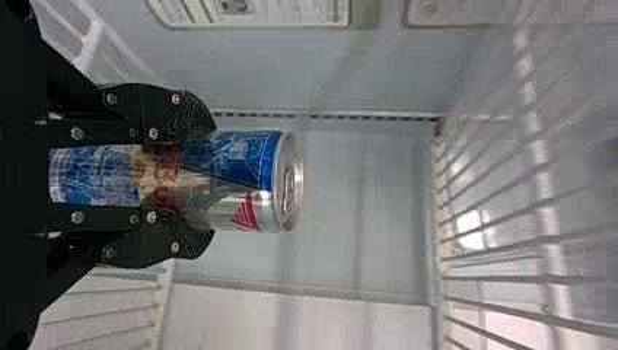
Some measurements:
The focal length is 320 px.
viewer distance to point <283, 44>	25.1 centimeters
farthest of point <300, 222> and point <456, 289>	point <300, 222>
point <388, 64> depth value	26.4 centimeters
